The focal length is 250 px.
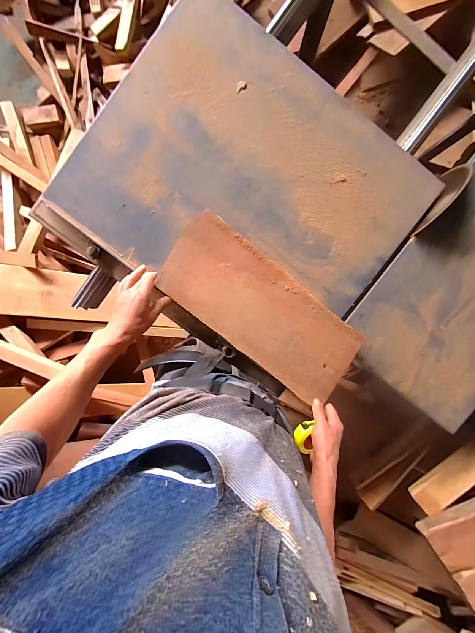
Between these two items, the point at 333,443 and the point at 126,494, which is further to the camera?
the point at 333,443

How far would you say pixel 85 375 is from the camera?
39.6cm

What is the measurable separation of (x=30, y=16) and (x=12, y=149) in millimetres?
631

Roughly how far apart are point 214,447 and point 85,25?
5.907 feet

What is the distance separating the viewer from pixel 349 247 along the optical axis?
0.596m

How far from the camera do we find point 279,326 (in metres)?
0.568

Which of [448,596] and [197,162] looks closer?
[197,162]

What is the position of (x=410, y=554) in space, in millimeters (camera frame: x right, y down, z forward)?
(714, 984, 1053)

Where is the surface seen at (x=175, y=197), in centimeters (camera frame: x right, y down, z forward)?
(-14.1, -26.9, 57.7)

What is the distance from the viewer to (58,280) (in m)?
1.051

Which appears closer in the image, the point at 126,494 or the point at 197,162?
the point at 126,494

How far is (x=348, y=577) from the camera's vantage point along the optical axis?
1.161m

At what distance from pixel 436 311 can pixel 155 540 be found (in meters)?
0.717

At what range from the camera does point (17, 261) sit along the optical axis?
1.051 meters

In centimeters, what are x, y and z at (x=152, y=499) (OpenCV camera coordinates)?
(-6.3, 13.6, 18.9)

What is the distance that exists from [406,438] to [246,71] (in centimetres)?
111.0

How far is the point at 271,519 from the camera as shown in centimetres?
23.3

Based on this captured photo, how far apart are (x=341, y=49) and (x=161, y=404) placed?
1.643 metres

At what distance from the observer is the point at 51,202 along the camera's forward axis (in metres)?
0.552

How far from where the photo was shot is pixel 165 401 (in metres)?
0.348

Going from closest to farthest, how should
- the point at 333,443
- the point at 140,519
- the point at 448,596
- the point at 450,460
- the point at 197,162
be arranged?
the point at 140,519 → the point at 333,443 → the point at 197,162 → the point at 450,460 → the point at 448,596

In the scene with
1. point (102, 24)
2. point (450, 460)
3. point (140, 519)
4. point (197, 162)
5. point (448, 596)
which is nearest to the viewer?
point (140, 519)

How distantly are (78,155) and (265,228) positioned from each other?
1.456 feet
